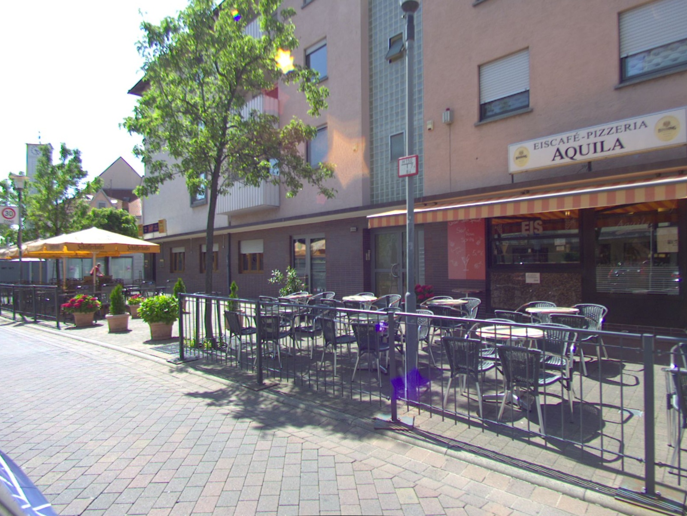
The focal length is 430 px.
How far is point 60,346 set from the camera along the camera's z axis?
8.12 meters

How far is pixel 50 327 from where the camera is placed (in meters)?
10.9

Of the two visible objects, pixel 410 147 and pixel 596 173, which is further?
pixel 596 173

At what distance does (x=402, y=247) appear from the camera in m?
13.9

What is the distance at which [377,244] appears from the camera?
13.2 meters

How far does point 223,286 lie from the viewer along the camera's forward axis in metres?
19.0

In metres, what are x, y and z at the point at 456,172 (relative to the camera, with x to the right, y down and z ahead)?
(2.78, -2.03, 10.45)

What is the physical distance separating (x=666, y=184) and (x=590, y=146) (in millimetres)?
2127

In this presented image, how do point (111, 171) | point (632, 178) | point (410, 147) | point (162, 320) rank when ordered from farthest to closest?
point (111, 171)
point (162, 320)
point (632, 178)
point (410, 147)

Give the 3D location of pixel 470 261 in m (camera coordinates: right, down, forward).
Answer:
(3.03, 0.08, 10.17)

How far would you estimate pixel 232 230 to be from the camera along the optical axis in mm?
17888

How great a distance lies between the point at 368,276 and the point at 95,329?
719cm

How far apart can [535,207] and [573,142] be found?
6.13 ft

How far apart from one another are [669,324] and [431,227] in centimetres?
529

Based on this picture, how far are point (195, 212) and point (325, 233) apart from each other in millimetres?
9998

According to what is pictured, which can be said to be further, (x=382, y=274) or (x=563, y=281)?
(x=382, y=274)

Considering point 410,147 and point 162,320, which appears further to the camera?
point 162,320

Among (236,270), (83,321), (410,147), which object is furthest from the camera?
(236,270)

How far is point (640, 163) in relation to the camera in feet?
23.2

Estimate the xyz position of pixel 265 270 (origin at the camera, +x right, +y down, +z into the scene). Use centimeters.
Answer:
(-302, 46, 1657)

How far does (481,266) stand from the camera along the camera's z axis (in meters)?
9.97

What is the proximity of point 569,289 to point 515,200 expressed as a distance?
8.48 feet

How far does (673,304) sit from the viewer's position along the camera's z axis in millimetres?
7351
